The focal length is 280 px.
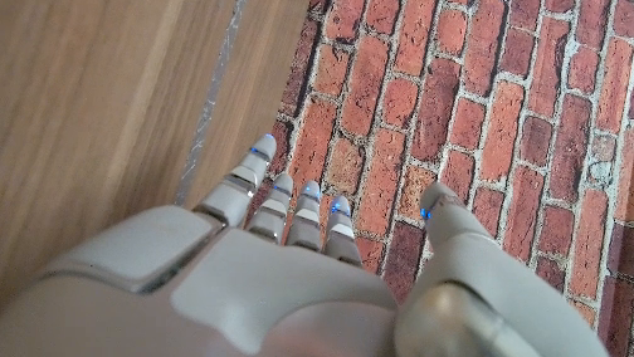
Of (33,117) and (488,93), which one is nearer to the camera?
(33,117)

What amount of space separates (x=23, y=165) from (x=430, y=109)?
1.722 ft

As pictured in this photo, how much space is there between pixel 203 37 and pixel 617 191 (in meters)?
0.727

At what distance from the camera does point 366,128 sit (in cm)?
50.5

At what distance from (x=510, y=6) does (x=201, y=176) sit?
63.0 cm

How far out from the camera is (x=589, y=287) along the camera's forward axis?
1.589 ft

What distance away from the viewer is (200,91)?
0.715 feet

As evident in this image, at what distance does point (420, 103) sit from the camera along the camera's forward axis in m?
0.510

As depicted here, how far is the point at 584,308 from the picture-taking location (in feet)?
1.576

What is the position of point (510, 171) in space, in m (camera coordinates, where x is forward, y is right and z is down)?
(0.500, 0.360, -0.012)

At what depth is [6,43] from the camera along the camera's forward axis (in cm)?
9.3

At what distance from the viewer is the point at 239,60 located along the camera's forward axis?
10.87 inches

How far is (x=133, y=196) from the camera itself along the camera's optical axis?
6.83 inches

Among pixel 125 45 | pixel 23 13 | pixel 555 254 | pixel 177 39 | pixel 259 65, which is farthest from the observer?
pixel 555 254

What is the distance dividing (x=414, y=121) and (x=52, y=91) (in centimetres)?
49.2

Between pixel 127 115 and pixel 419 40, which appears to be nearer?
pixel 127 115

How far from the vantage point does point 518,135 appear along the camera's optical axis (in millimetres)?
507

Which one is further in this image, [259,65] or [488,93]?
[488,93]

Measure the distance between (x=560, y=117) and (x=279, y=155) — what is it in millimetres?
535

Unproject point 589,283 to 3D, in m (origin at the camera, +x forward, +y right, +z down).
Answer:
(0.485, 0.502, 0.179)

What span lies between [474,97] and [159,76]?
526 millimetres

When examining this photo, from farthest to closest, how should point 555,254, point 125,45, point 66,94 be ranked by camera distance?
point 555,254
point 125,45
point 66,94

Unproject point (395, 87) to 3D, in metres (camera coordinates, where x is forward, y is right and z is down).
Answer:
(0.513, 0.148, -0.157)
